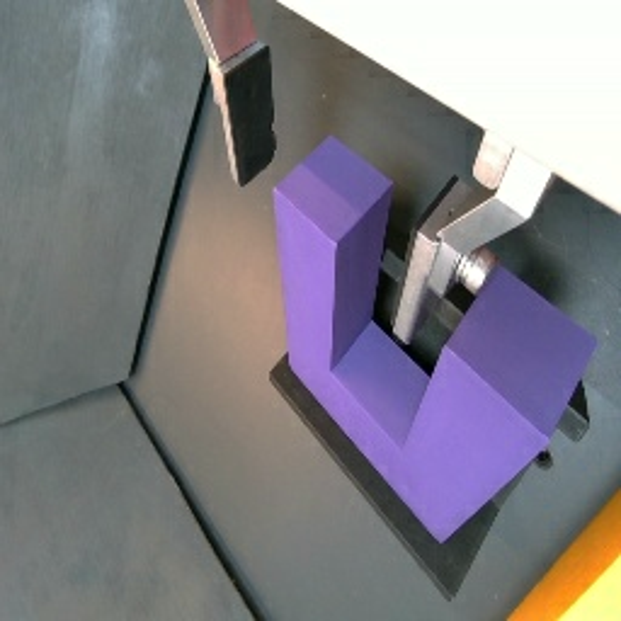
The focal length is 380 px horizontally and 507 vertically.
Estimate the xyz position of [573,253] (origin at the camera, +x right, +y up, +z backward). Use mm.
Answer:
(117, 18, -162)

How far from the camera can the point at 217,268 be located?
0.29 metres

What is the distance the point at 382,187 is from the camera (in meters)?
0.13

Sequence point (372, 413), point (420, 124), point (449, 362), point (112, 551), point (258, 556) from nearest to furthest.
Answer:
point (449, 362) → point (372, 413) → point (420, 124) → point (258, 556) → point (112, 551)

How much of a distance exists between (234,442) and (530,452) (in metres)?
0.23

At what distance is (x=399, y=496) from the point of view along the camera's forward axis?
7.23 inches

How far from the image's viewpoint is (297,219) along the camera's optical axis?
0.13 meters

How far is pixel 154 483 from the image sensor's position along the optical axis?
1.069 feet

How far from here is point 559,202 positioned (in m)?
0.16

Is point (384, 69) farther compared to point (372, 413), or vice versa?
point (384, 69)

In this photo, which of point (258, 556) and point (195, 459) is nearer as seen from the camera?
point (258, 556)

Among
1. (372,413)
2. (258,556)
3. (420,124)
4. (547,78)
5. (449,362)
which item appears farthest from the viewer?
(258,556)

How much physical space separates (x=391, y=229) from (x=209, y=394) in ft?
0.58

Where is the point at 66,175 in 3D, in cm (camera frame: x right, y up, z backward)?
(-17.8, 7.6, -28.2)

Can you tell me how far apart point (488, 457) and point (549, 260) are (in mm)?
92

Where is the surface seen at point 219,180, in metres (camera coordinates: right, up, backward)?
(-0.062, 0.071, -0.277)

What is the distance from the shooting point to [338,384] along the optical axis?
0.17 m

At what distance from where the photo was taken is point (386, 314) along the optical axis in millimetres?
207

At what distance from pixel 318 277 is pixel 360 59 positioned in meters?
0.12

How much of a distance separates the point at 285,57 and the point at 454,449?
0.661ft

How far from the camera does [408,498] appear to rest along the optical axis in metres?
0.18

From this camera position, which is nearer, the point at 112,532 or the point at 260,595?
the point at 260,595

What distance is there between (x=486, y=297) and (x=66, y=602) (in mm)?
349
